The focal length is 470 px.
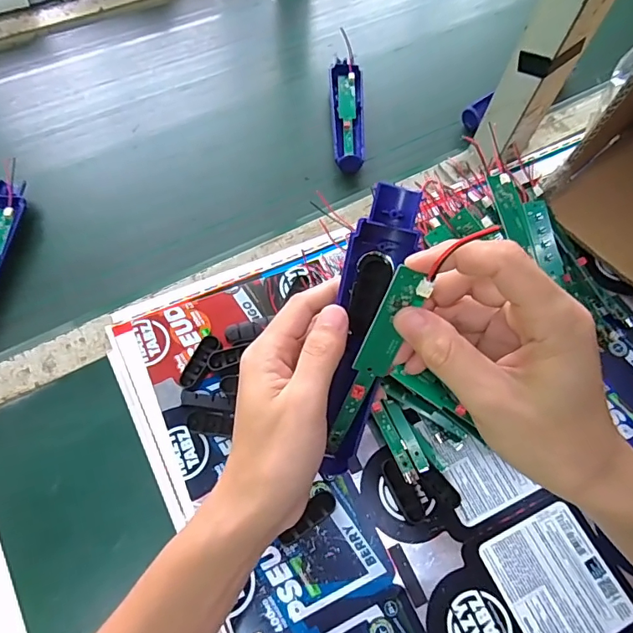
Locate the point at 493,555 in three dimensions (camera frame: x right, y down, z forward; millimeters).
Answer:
(126, 171, 334)

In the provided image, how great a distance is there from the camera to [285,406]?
23.6 centimetres

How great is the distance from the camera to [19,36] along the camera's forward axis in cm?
57.6

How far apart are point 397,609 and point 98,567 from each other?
20.8cm

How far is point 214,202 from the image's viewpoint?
513mm

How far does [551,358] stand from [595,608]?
0.765ft

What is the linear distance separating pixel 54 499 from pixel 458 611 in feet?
0.976

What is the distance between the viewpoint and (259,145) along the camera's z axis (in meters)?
0.514

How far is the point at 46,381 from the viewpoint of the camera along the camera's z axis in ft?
1.264

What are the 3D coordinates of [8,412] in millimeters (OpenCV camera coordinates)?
(-243, 76, 369)

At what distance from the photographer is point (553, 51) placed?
1.274ft

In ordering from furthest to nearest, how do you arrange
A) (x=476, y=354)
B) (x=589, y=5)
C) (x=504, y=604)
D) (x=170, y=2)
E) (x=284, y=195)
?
(x=170, y=2), (x=284, y=195), (x=589, y=5), (x=504, y=604), (x=476, y=354)

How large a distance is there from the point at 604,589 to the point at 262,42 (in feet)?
2.183

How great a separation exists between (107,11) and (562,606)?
792mm

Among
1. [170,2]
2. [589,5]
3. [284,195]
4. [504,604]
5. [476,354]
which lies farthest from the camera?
[170,2]

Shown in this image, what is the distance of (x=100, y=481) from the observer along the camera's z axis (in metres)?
0.352

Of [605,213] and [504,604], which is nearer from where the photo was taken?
[504,604]

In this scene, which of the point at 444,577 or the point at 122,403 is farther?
the point at 122,403

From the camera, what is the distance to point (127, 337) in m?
0.385

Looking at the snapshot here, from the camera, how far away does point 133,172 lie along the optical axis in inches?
19.64

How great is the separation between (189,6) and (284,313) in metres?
0.581

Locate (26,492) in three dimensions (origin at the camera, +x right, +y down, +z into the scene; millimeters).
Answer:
(-214, 130, 344)
